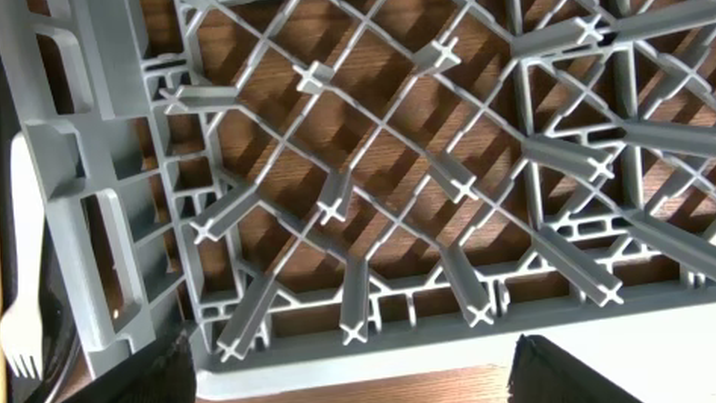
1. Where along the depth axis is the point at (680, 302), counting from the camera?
27.8 centimeters
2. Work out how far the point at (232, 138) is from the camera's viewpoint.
28.7 centimeters
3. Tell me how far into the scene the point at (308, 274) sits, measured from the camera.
30.4 centimeters
